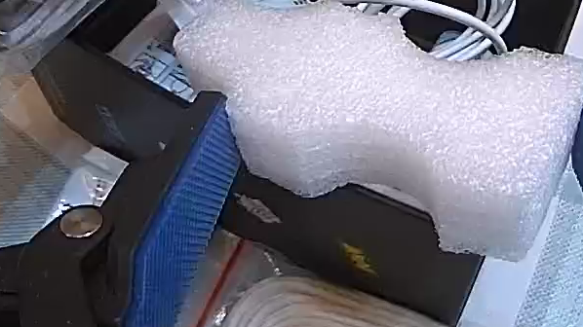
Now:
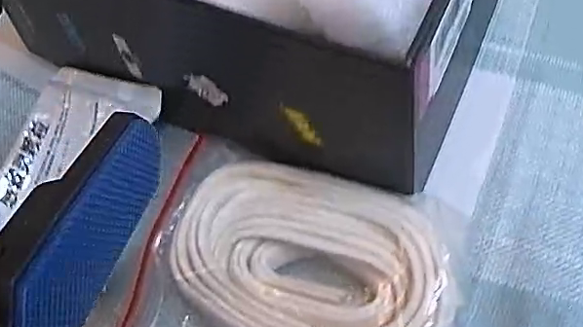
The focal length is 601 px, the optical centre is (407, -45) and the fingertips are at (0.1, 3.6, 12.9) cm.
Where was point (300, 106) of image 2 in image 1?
[355, 240]
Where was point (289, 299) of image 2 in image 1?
out of view
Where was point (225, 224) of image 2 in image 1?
out of view
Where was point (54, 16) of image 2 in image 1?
[92, 105]
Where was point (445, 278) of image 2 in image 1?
out of view
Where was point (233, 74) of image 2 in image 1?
[286, 198]
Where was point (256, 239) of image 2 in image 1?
out of view
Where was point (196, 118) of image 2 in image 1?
[239, 225]
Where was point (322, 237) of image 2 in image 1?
out of view
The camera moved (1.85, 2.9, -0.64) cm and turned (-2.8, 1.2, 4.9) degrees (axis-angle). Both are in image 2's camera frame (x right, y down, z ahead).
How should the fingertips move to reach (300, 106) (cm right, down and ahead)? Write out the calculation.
Same point in image 1: (355, 240)
Lens distortion: too large to triangulate
Depth by eye: about 15.0 cm
Right of the camera = (x - centre x) * depth / focal length = (300 - 407) * 15.0 / 601 = -2.7 cm
Down from the camera = (y - centre y) * depth / focal length = (106 - (-45)) * 15.0 / 601 = 3.8 cm
Offset = (right, down, depth) - fingertips = (-2.7, 3.8, 15.0) - (0.1, 3.6, 12.9) = (-2.8, 0.2, 2.1) cm
Between the fingers? no
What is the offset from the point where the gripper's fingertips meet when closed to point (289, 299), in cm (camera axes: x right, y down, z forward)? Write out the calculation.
Same point in image 1: out of view, so can't triangulate
Depth by eye: about 13.2 cm
Right of the camera: about -3.0 cm
Down from the camera: about 8.7 cm
Offset = (right, down, depth) - fingertips = (-3.0, 8.7, 13.2) - (0.1, 3.6, 12.9) = (-3.1, 5.1, 0.3) cm
Between the fingers? no
